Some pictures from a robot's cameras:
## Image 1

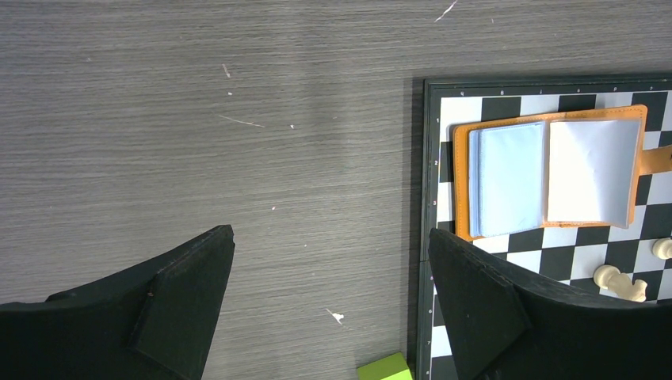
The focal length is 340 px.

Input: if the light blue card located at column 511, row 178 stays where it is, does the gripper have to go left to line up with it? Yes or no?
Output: no
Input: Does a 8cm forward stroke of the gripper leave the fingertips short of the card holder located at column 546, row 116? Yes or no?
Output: yes
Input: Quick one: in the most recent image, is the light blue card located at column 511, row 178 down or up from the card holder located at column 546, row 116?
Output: down
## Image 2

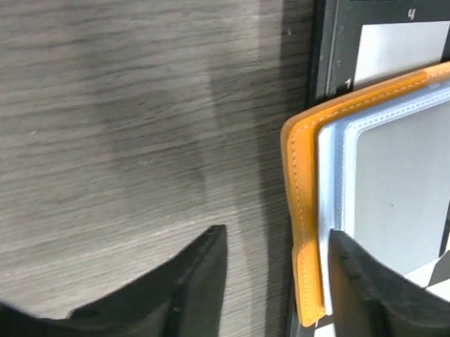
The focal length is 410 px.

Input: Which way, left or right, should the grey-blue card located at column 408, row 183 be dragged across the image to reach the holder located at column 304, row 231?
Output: left
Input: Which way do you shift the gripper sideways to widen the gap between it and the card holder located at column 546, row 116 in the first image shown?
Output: left
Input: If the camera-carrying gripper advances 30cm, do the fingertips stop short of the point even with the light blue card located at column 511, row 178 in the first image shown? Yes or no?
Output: no
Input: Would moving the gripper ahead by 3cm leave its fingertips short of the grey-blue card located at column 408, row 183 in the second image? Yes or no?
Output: no
